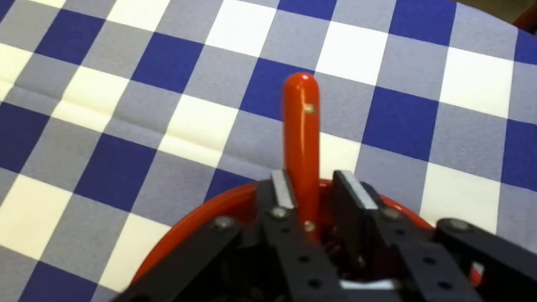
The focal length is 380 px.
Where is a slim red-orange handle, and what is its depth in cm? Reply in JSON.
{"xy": [301, 87], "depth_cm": 16.2}
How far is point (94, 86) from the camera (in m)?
0.272
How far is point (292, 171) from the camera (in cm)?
16.1
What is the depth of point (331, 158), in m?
0.237
